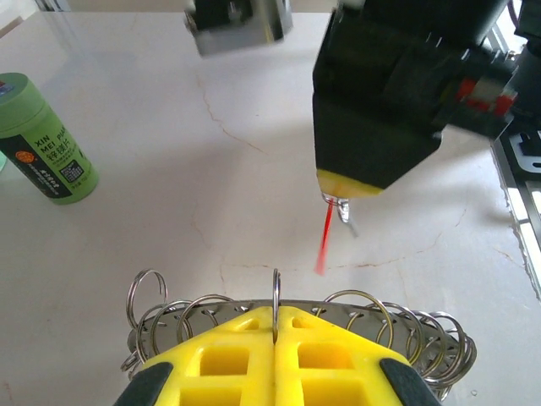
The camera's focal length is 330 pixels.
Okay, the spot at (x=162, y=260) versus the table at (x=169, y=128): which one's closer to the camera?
the spot at (x=162, y=260)
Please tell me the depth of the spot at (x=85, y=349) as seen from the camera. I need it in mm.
228 mm
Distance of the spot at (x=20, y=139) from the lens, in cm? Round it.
25 cm
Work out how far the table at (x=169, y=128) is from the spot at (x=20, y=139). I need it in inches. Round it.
6 in
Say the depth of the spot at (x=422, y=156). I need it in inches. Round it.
6 in
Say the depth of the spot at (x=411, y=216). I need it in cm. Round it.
28 cm
